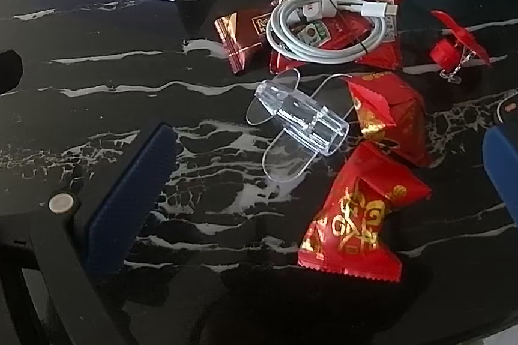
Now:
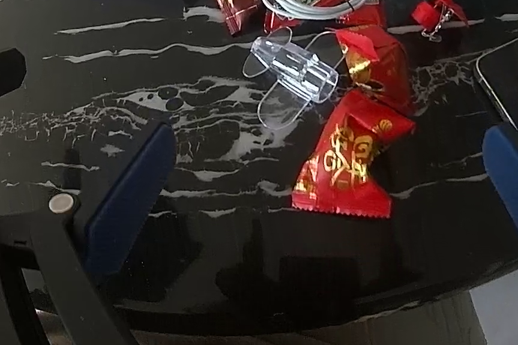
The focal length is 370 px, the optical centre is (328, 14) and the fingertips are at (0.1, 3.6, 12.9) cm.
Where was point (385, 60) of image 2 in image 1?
[401, 120]
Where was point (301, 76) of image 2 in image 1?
[309, 128]
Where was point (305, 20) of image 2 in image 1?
[314, 63]
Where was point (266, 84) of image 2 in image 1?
[271, 132]
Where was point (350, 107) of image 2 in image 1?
[361, 168]
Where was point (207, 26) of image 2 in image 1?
[208, 62]
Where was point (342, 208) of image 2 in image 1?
[350, 270]
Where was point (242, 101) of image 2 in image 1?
[246, 150]
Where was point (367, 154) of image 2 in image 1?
[378, 221]
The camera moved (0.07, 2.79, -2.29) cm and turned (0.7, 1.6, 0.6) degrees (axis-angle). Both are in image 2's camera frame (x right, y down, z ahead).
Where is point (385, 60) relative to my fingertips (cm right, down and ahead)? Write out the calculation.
Same point in image 1: (401, 120)
Lens distortion: small
With the camera's turn undone = (401, 120) rotated by (-0.7, -1.6, -0.6) degrees = (392, 124)
Parallax in y = 124 - 60 = 64 px
Pixels from centre = 124 - 14 = 110 px
Depth = (focal length * move down - pixels from centre * move ahead) / parallax = (370 * 2.79 - 110 * (-2.29)) / 64 = (1032.3 - (-251.9)) / 64 = 1284.2 / 64 = 20.1 cm
Right of the camera = (x - centre x) * depth / focal length = (385 - 328) * 20.1 / 370 = 3.1 cm
Down from the camera = (y - centre y) * depth / focal length = (60 - 14) * 20.1 / 370 = 2.5 cm
From the fingertips = (right, down, depth) - fingertips = (3.1, 2.5, 20.1) - (0.1, 3.6, 12.9) = (3.0, -1.1, 7.2) cm
Would closing now pinch that exact spot? no
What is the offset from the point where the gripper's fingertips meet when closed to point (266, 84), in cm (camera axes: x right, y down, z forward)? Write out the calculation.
Same point in image 1: (271, 132)
Lens distortion: small
With the camera's turn undone = (271, 132) rotated by (-0.7, -1.6, -0.6) degrees = (261, 138)
Parallax in y = 138 - 84 = 54 px
Pixels from centre = 138 - 14 = 124 px
Depth = (focal length * move down - pixels from centre * move ahead) / parallax = (370 * 2.79 - 124 * (-2.29)) / 54 = (1032.3 - (-283.96)) / 54 = 1316.26 / 54 = 24.4 cm
Right of the camera ~ -4.2 cm
Down from the camera ~ 4.7 cm
From the fingertips = (right, down, depth) - fingertips = (-4.2, 4.7, 24.4) - (0.1, 3.6, 12.9) = (-4.3, 1.1, 11.5) cm
Would closing now pinch that exact spot? no
